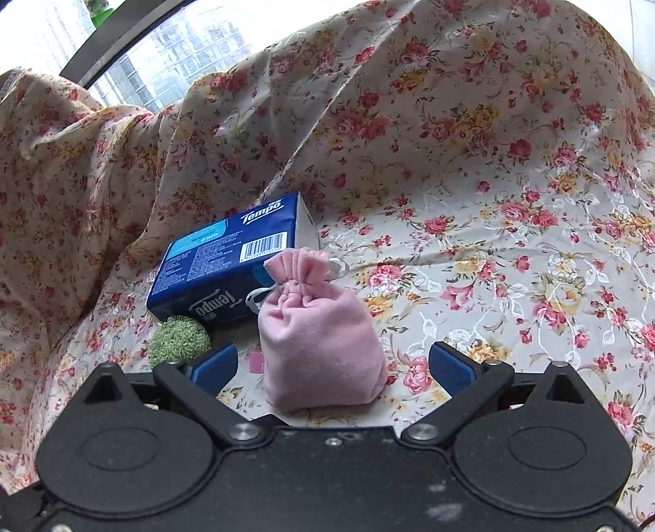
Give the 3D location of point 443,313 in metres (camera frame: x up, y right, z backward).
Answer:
(-0.032, 0.082, -0.218)

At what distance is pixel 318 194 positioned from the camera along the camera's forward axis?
1.107 ft

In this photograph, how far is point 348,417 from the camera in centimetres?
19.1

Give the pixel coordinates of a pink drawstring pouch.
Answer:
(322, 339)

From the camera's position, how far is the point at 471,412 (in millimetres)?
63

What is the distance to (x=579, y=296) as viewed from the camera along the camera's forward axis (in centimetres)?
17.9

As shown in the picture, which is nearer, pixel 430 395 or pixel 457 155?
pixel 430 395

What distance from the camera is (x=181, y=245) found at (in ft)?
0.95

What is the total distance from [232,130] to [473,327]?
32.2cm

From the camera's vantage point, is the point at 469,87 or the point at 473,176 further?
the point at 473,176

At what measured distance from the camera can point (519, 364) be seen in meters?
0.17

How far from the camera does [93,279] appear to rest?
41.6cm

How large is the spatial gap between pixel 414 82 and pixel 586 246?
8.68 inches

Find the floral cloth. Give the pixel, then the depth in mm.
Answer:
(512, 246), 232 mm

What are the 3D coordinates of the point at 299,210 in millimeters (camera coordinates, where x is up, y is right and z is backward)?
(54, -31, -268)

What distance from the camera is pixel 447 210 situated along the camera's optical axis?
28.4 cm

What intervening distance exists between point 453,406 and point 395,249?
216 mm

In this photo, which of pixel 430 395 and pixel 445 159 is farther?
pixel 445 159

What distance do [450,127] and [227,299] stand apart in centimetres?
27.3
